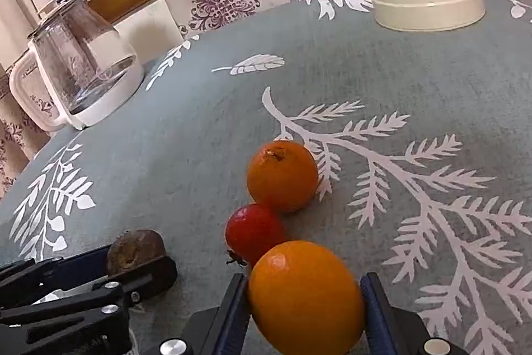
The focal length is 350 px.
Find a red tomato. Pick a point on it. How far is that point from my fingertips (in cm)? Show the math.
Where the fingertips would meet: at (308, 289), depth ~ 12.9 cm
Red tomato: at (253, 230), depth ~ 16.1 cm
Forward = object depth - fingertip depth = 16.1 - 12.9 = 3.2 cm
Right of the fingertips ~ -2.5 cm
Down from the fingertips ~ -1.9 cm
Straight-line distance = sqrt(forward**2 + right**2 + down**2) = sqrt(3.2**2 + (-2.5)**2 + (-1.9)**2) = 4.5 cm
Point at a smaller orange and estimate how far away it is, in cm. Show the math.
Pixel: (281, 174)
Edges: (250, 161), (315, 189)
Size in the image = sqrt((315 - 250)**2 + (189 - 161)**2) = 71 px
True size ~ 3.7 cm
Depth = focal length * true size / size in the image = 350 * 3.7 / 71 = 18.2 cm
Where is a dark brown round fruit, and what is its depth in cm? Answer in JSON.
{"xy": [135, 248], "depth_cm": 18.1}
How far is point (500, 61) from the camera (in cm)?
22.1
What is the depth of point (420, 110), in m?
0.211
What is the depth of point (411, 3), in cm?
28.0
